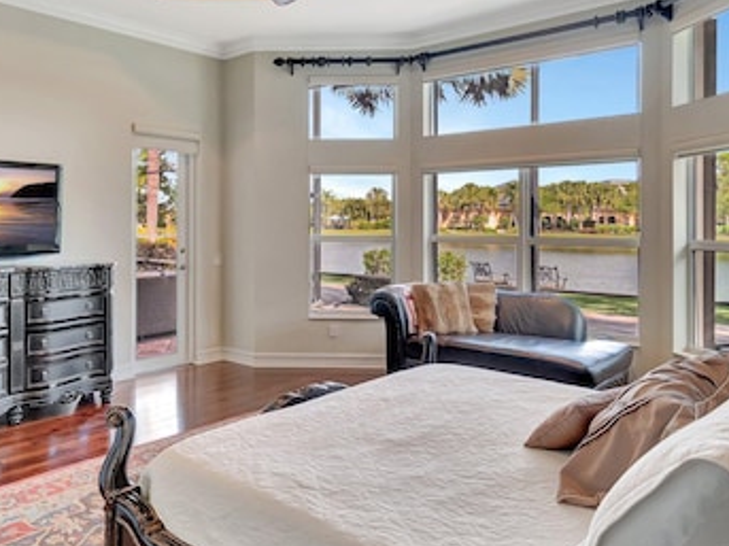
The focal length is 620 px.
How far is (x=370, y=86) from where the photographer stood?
19.7ft

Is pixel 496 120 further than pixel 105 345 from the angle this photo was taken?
Yes

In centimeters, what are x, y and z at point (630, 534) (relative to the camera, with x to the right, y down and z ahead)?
(45, 46, 126)

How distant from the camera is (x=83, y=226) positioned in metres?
4.70

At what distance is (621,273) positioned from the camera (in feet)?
17.6

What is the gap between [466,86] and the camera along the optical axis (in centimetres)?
587

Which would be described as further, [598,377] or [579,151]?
[579,151]

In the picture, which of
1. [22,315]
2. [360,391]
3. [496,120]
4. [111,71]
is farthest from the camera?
[496,120]

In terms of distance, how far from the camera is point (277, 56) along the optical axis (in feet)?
18.9

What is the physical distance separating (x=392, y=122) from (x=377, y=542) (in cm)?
506

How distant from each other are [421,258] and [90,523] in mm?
4018

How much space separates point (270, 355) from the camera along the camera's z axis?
5.95 meters

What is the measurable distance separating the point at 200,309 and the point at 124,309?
0.88 meters

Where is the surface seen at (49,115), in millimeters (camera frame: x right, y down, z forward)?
(-2452, -1226, 4387)

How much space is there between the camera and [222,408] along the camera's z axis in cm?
452

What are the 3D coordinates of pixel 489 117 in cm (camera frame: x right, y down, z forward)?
(107, -140, 578)

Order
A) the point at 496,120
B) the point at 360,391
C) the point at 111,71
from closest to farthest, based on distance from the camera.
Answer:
1. the point at 360,391
2. the point at 111,71
3. the point at 496,120

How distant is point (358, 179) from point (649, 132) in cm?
238

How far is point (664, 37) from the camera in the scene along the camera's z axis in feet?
16.2

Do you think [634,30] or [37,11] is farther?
[634,30]

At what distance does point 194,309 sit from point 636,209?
12.6 feet

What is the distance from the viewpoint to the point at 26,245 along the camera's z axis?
4.18 metres

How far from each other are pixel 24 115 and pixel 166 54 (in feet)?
5.25
